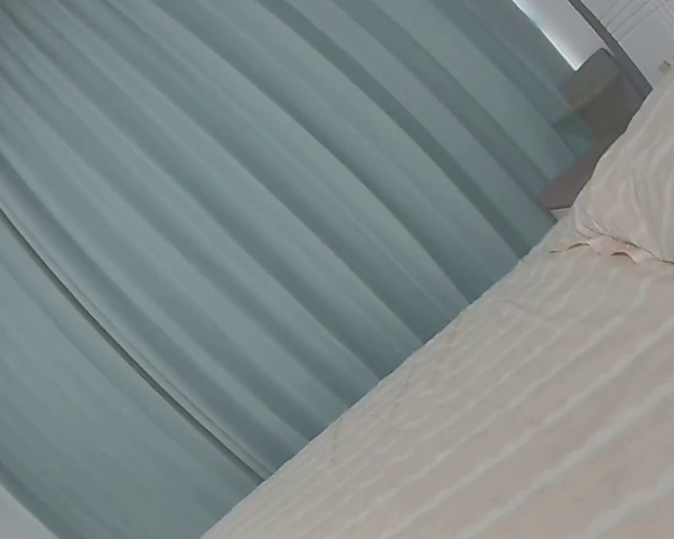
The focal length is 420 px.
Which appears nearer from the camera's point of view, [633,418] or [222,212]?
[633,418]

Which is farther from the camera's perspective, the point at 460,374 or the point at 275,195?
the point at 275,195

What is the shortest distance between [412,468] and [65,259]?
164.0cm

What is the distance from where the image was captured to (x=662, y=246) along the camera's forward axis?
1.249ft

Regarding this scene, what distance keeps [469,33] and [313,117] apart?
537 millimetres

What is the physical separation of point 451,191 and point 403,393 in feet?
2.313

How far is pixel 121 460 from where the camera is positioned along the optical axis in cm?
175.3

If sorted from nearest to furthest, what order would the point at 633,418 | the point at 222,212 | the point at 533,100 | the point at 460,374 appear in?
the point at 633,418 → the point at 460,374 → the point at 533,100 → the point at 222,212

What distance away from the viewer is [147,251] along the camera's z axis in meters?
1.519

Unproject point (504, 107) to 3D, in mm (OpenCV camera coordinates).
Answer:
(486, -514, 1238)

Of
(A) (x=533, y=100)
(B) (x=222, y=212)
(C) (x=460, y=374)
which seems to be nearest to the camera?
(C) (x=460, y=374)

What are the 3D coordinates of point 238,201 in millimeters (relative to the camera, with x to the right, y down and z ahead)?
(-321, -227, 1423)

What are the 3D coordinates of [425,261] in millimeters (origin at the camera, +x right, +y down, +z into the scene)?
(275, -29, 1321)

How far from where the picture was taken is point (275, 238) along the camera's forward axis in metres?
1.415

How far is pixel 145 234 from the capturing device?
1511 mm

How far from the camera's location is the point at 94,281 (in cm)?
158.1

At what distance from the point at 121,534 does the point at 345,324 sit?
1736mm

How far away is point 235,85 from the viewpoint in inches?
53.96

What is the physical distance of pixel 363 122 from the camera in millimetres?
1311

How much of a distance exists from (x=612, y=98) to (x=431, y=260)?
688mm

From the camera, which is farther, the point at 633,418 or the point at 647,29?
the point at 647,29

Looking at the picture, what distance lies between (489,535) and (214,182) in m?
1.361

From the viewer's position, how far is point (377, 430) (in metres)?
0.753
